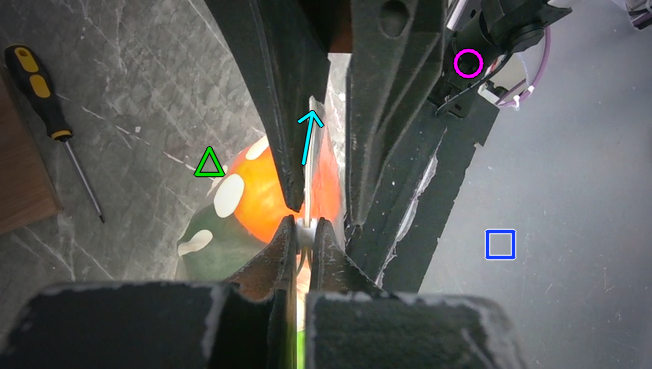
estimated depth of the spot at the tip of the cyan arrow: 13.9 cm
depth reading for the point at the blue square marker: 44.5 cm
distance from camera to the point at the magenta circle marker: 44.9 cm
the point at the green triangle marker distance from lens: 38.1 cm
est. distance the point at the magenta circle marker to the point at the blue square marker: 24.9 cm
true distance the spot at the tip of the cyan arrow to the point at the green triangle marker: 27.3 cm
